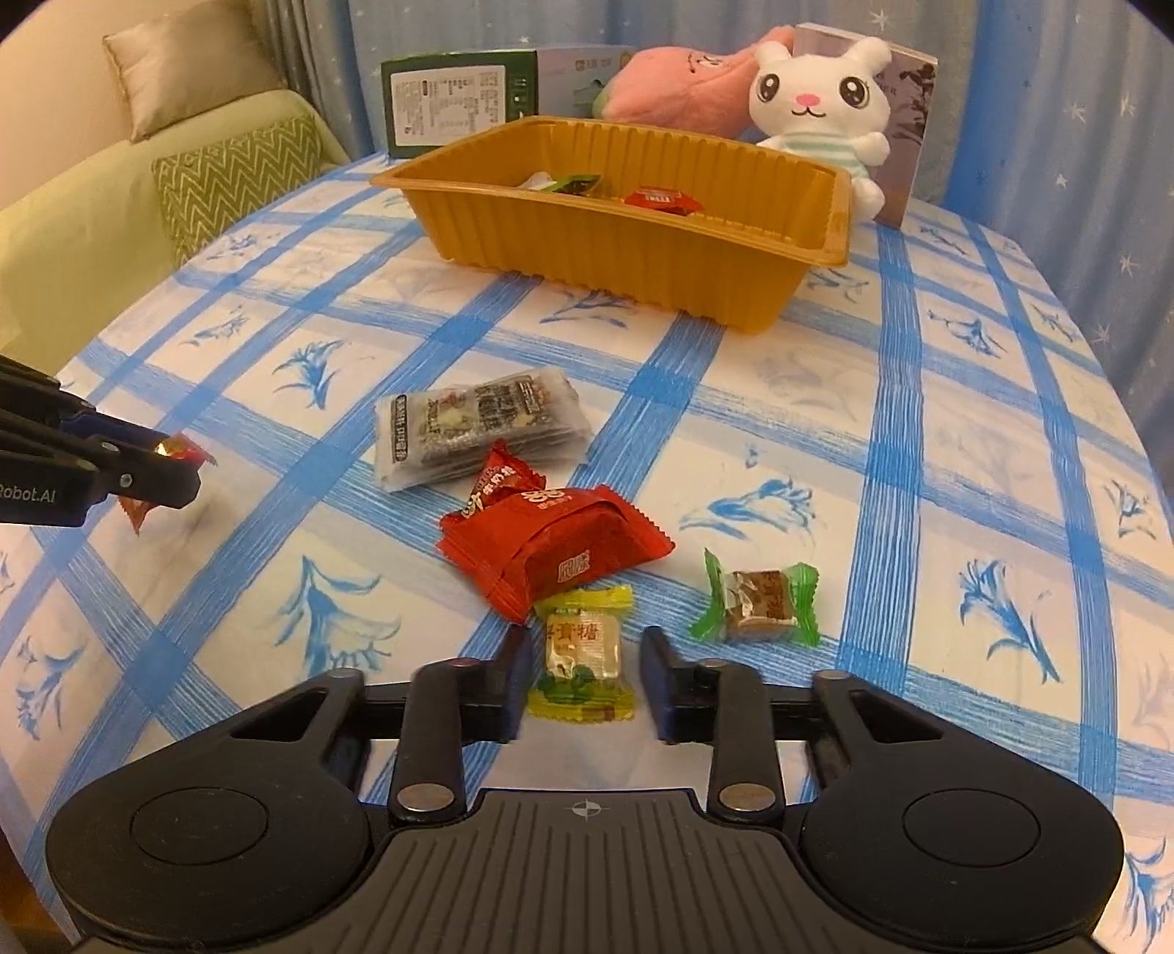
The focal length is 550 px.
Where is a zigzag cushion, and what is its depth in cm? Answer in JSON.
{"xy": [235, 177], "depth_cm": 84.6}
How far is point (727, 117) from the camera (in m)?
0.437
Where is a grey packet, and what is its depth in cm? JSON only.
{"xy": [478, 430], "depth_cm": 20.5}
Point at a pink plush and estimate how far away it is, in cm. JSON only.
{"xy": [683, 89], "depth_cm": 41.6}
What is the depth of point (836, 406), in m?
0.247
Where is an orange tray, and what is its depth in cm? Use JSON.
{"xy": [624, 213], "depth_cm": 22.8}
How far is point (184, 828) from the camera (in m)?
0.042
